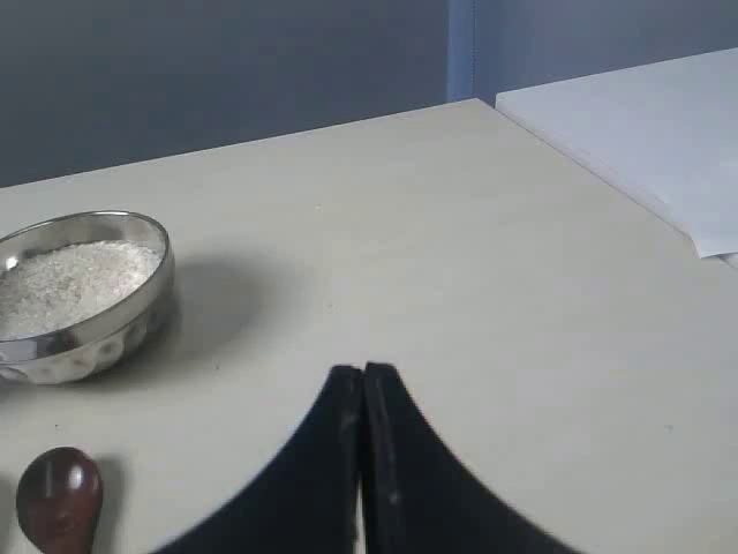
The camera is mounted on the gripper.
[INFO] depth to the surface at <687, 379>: 34 cm.
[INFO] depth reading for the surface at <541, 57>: 106 cm.
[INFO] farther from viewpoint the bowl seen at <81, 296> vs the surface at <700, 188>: The surface at <700, 188>.
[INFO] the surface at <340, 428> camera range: 9 cm.
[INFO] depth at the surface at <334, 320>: 40 cm.
